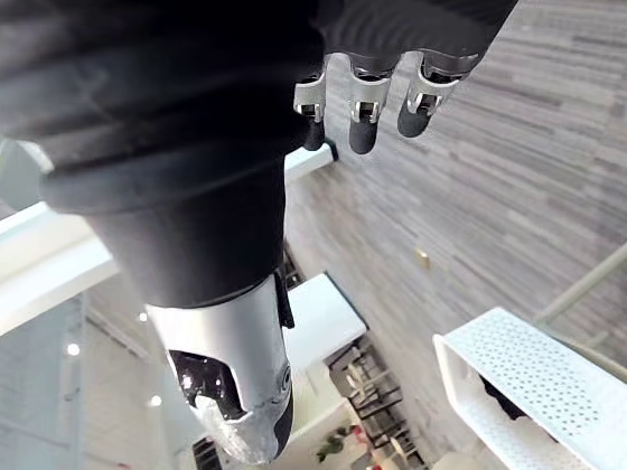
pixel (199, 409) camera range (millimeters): 68
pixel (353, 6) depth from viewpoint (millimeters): 64
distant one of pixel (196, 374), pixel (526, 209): pixel (526, 209)
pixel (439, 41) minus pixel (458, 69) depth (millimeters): -24
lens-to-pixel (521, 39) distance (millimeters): 723
